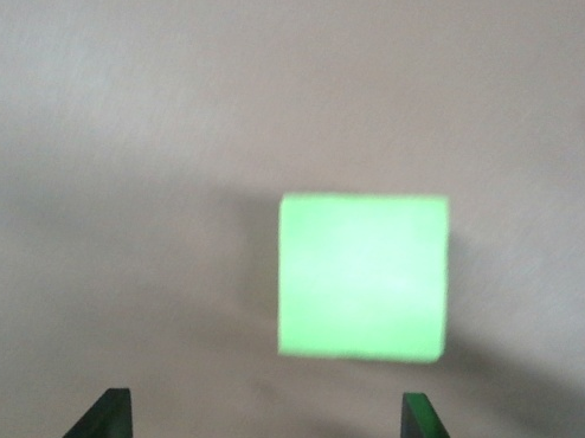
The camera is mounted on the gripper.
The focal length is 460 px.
Which one is closer up, the spot at pixel (x=418, y=262) or the spot at pixel (x=64, y=126)?

The spot at pixel (x=418, y=262).

If you stretched a string from the spot at pixel (x=494, y=223) straight to the spot at pixel (x=497, y=5), how long would it be?

10.6 centimeters.

Estimate, in the real 3D scene, the distance from the spot at pixel (x=64, y=126) to the spot at pixel (x=418, y=262).

19.1 centimeters.

How far is the spot at pixel (x=150, y=341) from me, looking through this camera?

23.3 centimeters.

How far does the camera sit from the spot at pixel (x=180, y=130)?

23.5 centimeters.

